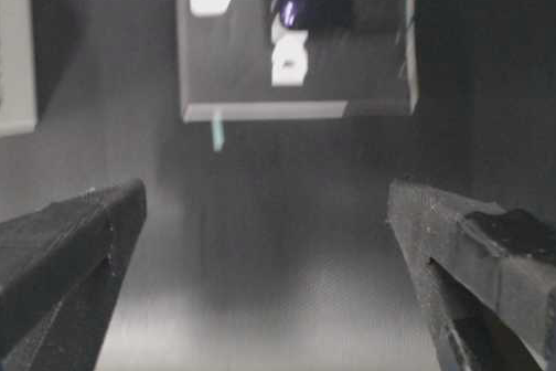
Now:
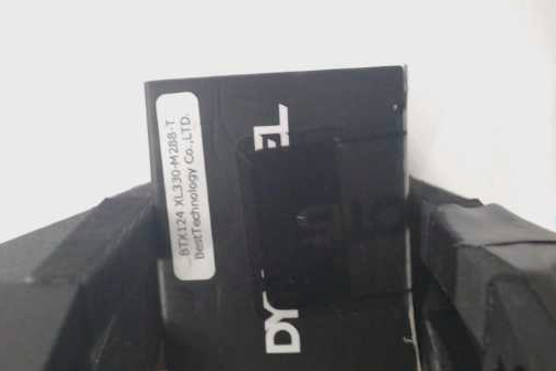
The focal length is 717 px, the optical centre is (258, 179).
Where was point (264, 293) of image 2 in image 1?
out of view
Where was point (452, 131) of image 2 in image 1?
out of view
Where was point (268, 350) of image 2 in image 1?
out of view
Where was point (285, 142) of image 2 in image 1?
out of view
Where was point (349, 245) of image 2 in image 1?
out of view
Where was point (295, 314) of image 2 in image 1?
out of view
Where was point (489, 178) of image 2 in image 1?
out of view
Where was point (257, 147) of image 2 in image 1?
out of view
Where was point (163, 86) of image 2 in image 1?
out of view
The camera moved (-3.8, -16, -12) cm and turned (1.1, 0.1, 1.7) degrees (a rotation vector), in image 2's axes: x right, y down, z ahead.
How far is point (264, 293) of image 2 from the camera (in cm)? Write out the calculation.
Match in image 1: out of view, so can't triangulate
Estimated depth ~ 13.6 cm
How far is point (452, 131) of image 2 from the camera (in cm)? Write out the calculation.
Match in image 1: out of view, so can't triangulate
Estimated depth ~ 19.7 cm
